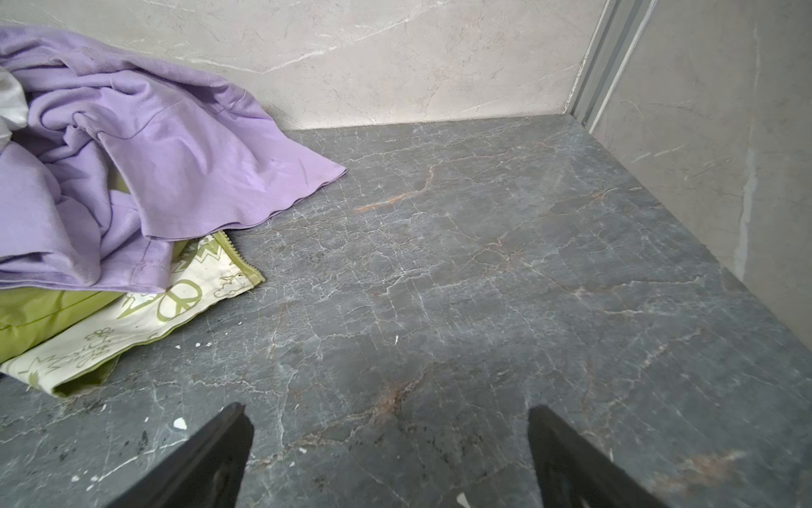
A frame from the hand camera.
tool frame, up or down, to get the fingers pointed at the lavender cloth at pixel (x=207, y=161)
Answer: up
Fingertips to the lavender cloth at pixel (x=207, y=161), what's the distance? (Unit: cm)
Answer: 28.8 cm
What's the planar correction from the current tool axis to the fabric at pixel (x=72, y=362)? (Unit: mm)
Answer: left by 187 mm, down by 43 mm
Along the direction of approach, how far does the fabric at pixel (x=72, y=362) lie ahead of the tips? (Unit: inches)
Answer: 2.5 in
